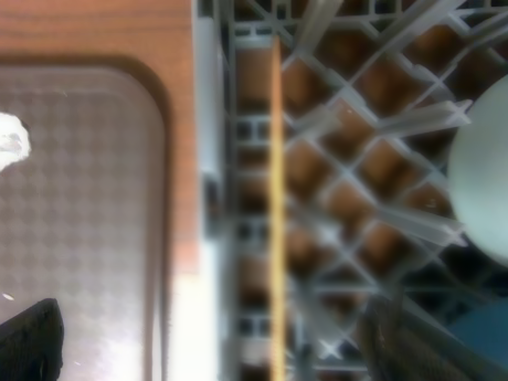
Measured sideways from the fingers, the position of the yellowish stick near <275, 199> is 0.042m to the right.
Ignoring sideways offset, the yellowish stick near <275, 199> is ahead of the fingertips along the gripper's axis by 0.129m.
